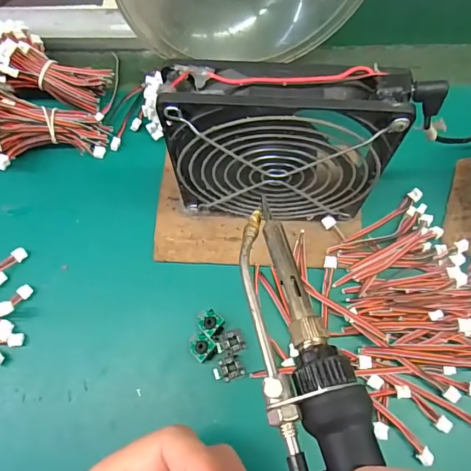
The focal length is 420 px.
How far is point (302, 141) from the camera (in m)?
0.230
